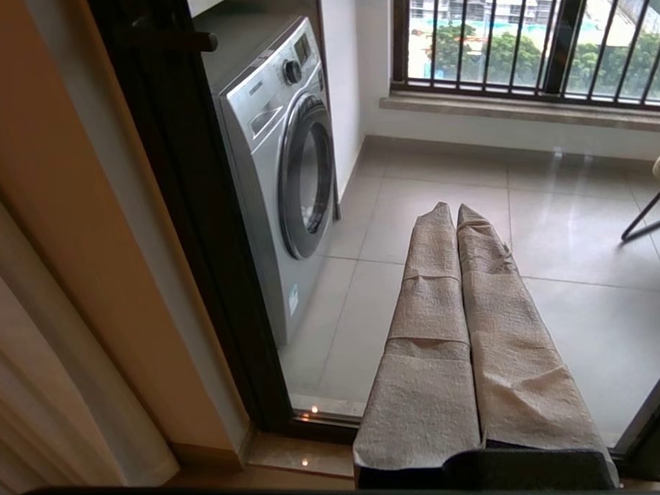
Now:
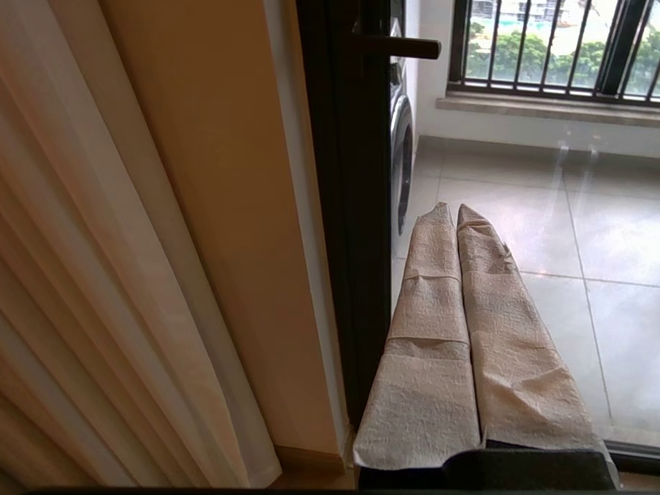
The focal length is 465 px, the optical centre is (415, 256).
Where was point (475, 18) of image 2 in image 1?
[414, 19]
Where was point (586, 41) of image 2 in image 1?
[525, 41]
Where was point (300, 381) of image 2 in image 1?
[175, 377]
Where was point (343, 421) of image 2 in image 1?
[241, 417]
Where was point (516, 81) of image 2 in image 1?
[459, 81]
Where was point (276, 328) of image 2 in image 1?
[136, 323]
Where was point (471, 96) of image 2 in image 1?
[415, 95]
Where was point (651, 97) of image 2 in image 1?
[592, 96]
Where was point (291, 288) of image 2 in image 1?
[138, 283]
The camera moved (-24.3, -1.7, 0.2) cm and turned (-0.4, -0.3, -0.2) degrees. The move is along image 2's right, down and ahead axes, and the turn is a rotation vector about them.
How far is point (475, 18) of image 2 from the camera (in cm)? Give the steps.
Same point in image 1: (414, 19)
Lens distortion: small
Corrected for the turn = (414, 19) rotated by (0.4, 0.3, 0.2) degrees = (417, 15)
Shift in x = 417 - 475 = -58 px
Pixels from centre = 417 - 415 = 2 px
Depth = (focal length * move right - pixels from centre * move ahead) / shift = (465 * (-24.3) - 2 * 0.2) / (-58) = (-11299.5 - 0.4) / (-58) = -11299.9 / (-58) = 194.8 cm
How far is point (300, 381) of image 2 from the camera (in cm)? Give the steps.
Same point in image 1: (175, 377)
Lens distortion: small
Corrected for the turn = (175, 377) rotated by (0.4, 0.3, 0.2) degrees = (178, 372)
Shift in x = 178 - 300 = -122 px
Pixels from centre = 178 - 415 = -237 px
Depth = (focal length * move right - pixels from centre * move ahead) / shift = (465 * (-24.3) - (-237) * 0.2) / (-122) = (-11299.5 - (-47.4)) / (-122) = -11252.1 / (-122) = 92.2 cm
